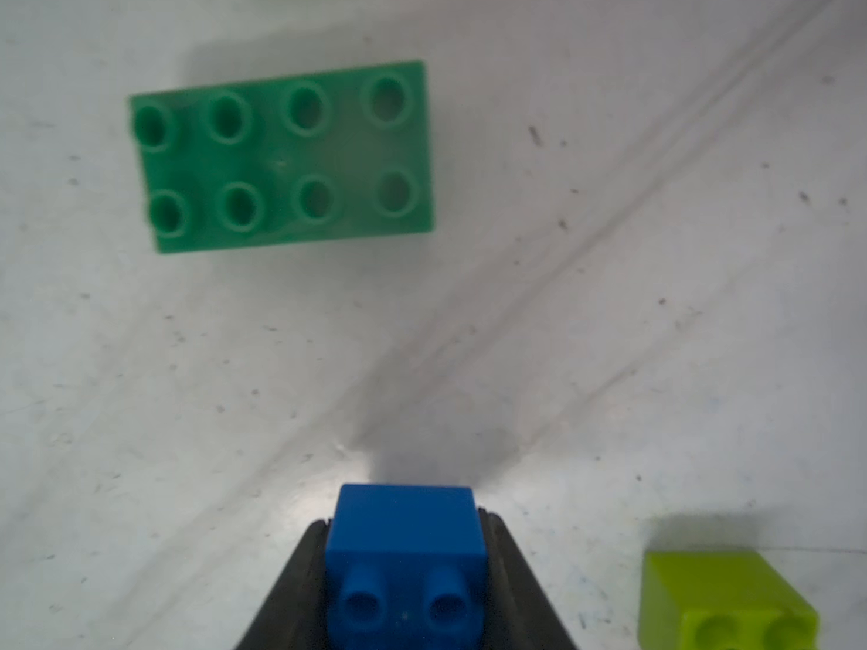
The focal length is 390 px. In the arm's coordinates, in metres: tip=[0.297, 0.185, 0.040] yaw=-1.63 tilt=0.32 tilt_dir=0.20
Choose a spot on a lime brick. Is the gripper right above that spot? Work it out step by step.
Lime brick: at (727, 609)
Spot straight below the gripper: (406, 539)
Gap right in the picture ≈ 0.080 m
Gap up in the picture ≈ -0.017 m
Picture right, in the arm's axes = (cos(yaw), sin(yaw)) = (cos(-1.63), sin(-1.63)) = (-0.059, -0.998)
Picture up, in the arm's axes = (-sin(yaw), cos(yaw)) = (0.998, -0.059)
Move = gap right × picture right + gap up × picture up = 0.080 × (-0.059, -0.998) + (-0.017) × (0.998, -0.059) = (-0.022, -0.079) m
Target = tip + move = (0.297, 0.185) + (-0.022, -0.079) = (0.275, 0.106) m
Length of the move = √((-0.022)² + (-0.079)²) = 0.082 m
Lined up (within 0.02 m)? 0.082 ≥ 0.02, so no
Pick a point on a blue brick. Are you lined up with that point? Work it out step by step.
Blue brick: at (404, 548)
Spot straight below the gripper: (406, 539)
Gap right in the picture ≈ 0.000 m
Gap up in the picture ≈ 0.010 m (measured in the arm's xy plane; from this camera angle, the point appears below the landing spot)
Picture right, in the arm's axes = (cos(yaw), sin(yaw)) = (cos(-1.63), sin(-1.63)) = (-0.059, -0.998)
Picture up, in the arm's axes = (-sin(yaw), cos(yaw)) = (0.998, -0.059)
Move = gap right × picture right + gap up × picture up = 0.000 × (-0.059, -0.998) + 0.010 × (0.998, -0.059) = (0.010, -0.001) m
Target = tip + move = (0.297, 0.185) + (0.010, -0.001) = (0.307, 0.184) m
Length of the move = √(0.010² + (-0.001)²) = 0.010 m
Lined up (within 0.02 m)? 0.010 < 0.02, so yes
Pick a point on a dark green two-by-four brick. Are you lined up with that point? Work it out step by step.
Dark green two-by-four brick: at (282, 155)
Spot straight below the gripper: (406, 539)
Gap right in the picture ≈ -0.027 m
Gap up in the picture ≈ 0.083 m
Picture right, in the arm's axes = (cos(yaw), sin(yaw)) = (cos(-1.63), sin(-1.63)) = (-0.059, -0.998)
Picture up, in the arm's axes = (-sin(yaw), cos(yaw)) = (0.998, -0.059)
Move = gap right × picture right + gap up × picture up = -0.027 × (-0.059, -0.998) + 0.083 × (0.998, -0.059) = (0.084, 0.022) m
Target = tip + move = (0.297, 0.185) + (0.084, 0.022) = (0.381, 0.207) m
Length of the move = √(0.084² + 0.022²) = 0.087 m
Lined up (within 0.02 m)? 0.087 ≥ 0.02, so no
